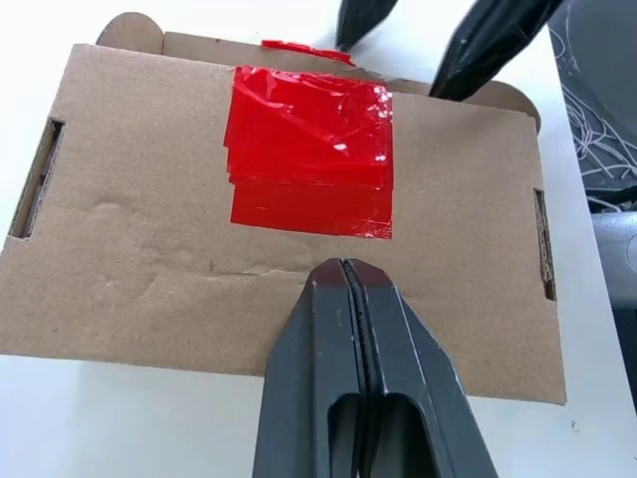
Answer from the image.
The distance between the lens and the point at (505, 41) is 4.7 inches.
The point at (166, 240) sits 3.9 inches from the camera.
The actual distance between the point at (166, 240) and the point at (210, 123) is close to 1.4 inches.
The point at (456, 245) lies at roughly 4.3 inches from the camera.
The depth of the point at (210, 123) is 4.4 inches.
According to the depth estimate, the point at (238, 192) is 4.2 inches from the camera.
